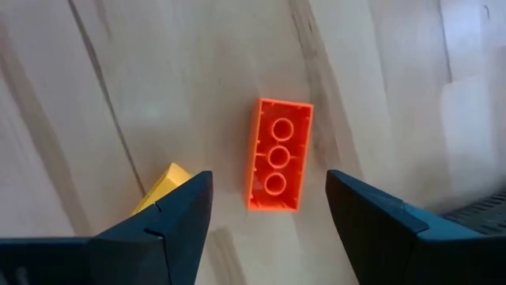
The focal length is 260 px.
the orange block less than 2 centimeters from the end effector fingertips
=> No.
